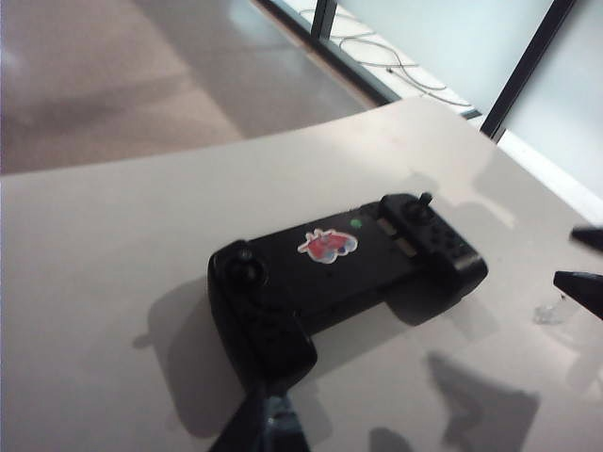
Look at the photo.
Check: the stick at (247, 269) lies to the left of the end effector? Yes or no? Yes.
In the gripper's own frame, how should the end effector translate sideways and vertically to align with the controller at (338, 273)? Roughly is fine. 3 cm right, 11 cm down.
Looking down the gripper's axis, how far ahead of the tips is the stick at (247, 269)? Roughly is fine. 18 cm.
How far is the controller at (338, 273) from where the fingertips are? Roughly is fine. 24 cm.
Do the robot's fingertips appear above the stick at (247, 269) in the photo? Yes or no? No.
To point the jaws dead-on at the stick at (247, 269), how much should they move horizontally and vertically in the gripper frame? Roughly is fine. 4 cm left, 9 cm down.
